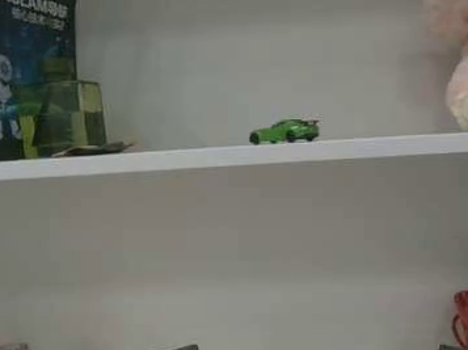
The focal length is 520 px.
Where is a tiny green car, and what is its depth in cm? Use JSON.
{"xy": [286, 130], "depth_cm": 54.6}
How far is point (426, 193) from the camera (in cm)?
73.9
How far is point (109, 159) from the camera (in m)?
0.516
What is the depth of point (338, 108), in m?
0.723
